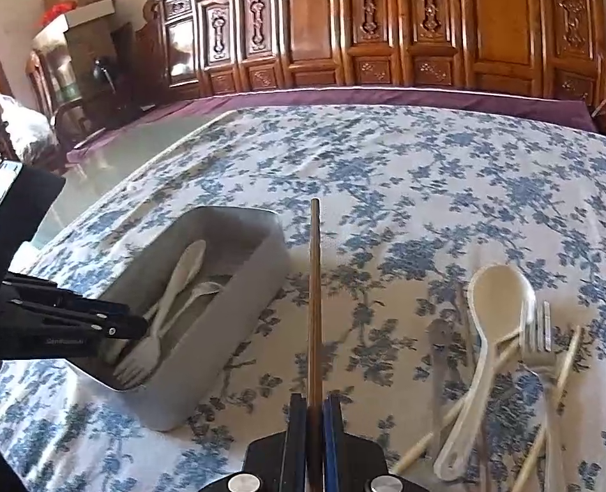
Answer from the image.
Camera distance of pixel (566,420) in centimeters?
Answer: About 19.6cm from the camera.
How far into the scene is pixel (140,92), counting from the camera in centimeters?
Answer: Estimated at 192.8cm.
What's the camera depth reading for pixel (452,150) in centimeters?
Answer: About 53.1cm.
